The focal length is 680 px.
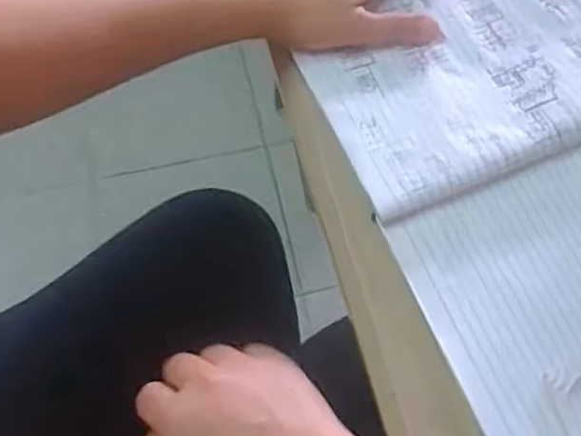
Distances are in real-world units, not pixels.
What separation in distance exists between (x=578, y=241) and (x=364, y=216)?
0.139m

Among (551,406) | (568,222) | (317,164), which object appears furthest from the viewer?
(317,164)

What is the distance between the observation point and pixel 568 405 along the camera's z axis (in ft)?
1.194

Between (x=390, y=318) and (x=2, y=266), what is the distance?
92.8 centimetres

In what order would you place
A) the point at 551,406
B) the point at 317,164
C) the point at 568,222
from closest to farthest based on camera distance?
the point at 551,406 < the point at 568,222 < the point at 317,164

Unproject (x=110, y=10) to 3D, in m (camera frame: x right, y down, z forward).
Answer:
(-0.099, -0.118, 0.420)

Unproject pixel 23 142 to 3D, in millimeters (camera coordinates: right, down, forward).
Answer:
(-454, -132, 1314)

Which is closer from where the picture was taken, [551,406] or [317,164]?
[551,406]

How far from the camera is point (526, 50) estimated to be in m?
0.469

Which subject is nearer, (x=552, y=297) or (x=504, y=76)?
(x=552, y=297)

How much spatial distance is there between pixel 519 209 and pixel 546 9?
6.42 inches

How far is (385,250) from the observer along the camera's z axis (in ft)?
1.387

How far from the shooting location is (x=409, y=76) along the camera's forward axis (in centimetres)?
47.1

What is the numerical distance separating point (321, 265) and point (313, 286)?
4.2 cm

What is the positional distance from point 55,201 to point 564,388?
3.452ft

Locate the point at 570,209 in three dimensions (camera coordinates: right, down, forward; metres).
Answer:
(0.183, -0.006, 0.424)

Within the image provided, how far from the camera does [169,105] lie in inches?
52.53

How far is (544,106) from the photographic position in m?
0.441

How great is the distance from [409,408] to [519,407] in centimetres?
6.2

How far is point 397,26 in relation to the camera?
18.89 inches

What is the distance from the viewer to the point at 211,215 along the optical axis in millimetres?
677

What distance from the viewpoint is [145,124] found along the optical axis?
4.355ft
